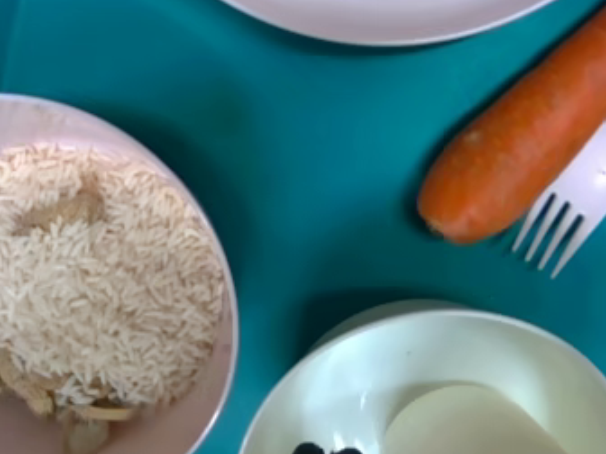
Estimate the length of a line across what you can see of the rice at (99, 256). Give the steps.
Physical span: about 7.3 cm
Edges: (15, 363), (163, 176)
Span in pixels = sqrt((163 - 15)^2 + (363 - 176)^2) = 238 px
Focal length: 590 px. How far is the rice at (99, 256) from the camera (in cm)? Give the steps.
Depth = focal length * physical span / span in pixels = 590 * 7.3 / 238 = 18.1 cm
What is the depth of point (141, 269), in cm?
18.3
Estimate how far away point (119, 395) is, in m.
0.189
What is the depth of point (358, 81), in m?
0.188
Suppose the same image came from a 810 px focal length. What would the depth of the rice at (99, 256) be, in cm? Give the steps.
Depth = focal length * physical span / span in pixels = 810 * 7.3 / 238 = 24.8 cm
